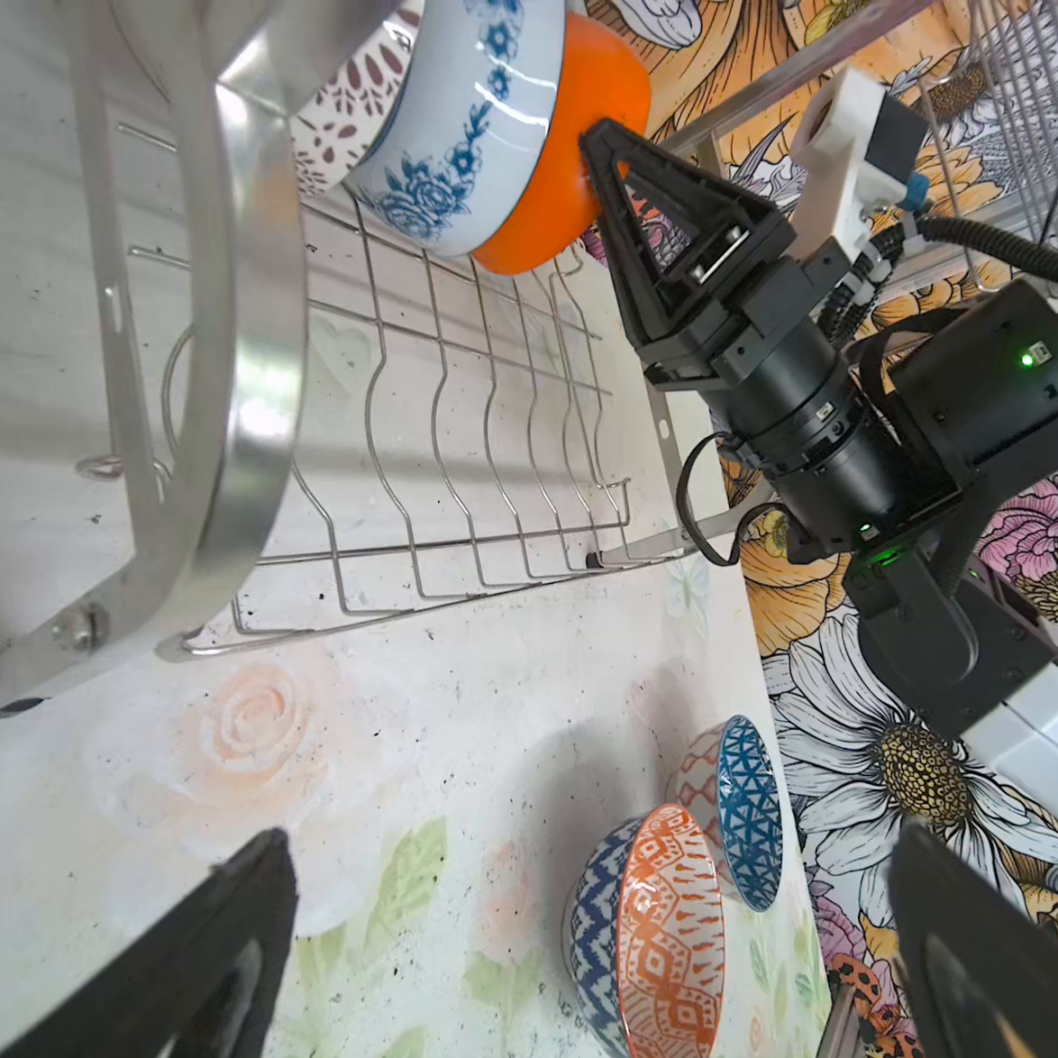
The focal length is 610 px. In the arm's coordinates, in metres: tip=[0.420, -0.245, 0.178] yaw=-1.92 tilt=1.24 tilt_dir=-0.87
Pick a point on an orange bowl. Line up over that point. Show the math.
Orange bowl: pixel (602, 87)
Going straight down, the gripper lands at: (117, 878)
Offset right in the image ~ 0.025 m
Offset up in the image ~ 0.251 m
Image right, in the arm's axes = (cos(yaw), sin(yaw)) = (cos(-1.92), sin(-1.92)) = (-0.342, -0.940)
Image up, in the arm's axes = (-sin(yaw), cos(yaw)) = (0.940, -0.342)
Move = offset right * image right + offset up * image up = 0.025 * (-0.342, -0.940) + 0.251 * (0.940, -0.342) = (0.227, -0.109) m
Goal = tip + move = (0.420, -0.245) + (0.227, -0.109) = (0.647, -0.354) m
Length of the move = sqrt(0.227**2 + (-0.109)**2) = 0.252 m
Lined up to begin with (within 0.02 m)? 0.252 >= 0.02, so no
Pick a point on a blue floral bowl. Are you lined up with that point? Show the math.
Blue floral bowl: pixel (446, 170)
Going straight down, the gripper lands at: (117, 878)
Offset right in the image ~ -0.009 m, ignoring height (the point only appears right of the landing spot because of the viewpoint)
Offset up in the image ~ 0.197 m
Image right, in the arm's axes = (cos(yaw), sin(yaw)) = (cos(-1.92), sin(-1.92)) = (-0.342, -0.940)
Image up, in the arm's axes = (-sin(yaw), cos(yaw)) = (0.940, -0.342)
Move = offset right * image right + offset up * image up = -0.009 * (-0.342, -0.940) + 0.197 * (0.940, -0.342) = (0.188, -0.059) m
Goal = tip + move = (0.420, -0.245) + (0.188, -0.059) = (0.608, -0.304) m
Length of the move = sqrt(0.188**2 + (-0.059)**2) = 0.197 m
Lined up (within 0.02 m)? 0.197 >= 0.02, so no
